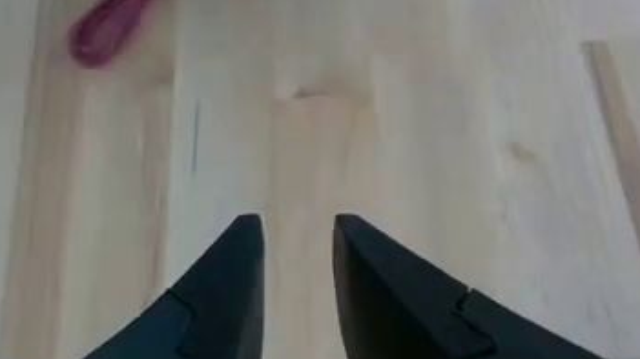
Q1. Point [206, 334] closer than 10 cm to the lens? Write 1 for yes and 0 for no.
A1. 1

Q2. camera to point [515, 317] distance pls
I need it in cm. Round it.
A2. 7

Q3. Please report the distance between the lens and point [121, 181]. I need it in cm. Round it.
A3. 25

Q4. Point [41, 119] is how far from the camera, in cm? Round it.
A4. 27

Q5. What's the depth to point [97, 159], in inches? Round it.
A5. 10

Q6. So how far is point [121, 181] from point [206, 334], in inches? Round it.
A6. 8

